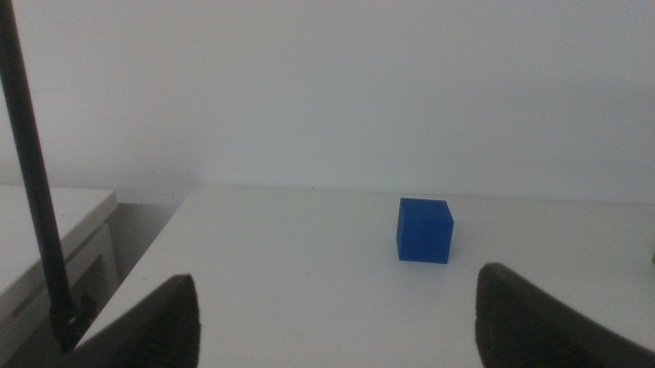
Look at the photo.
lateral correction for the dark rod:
left
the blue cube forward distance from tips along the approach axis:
33.2 cm
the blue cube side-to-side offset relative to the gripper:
9.8 cm right
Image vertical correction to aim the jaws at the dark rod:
up
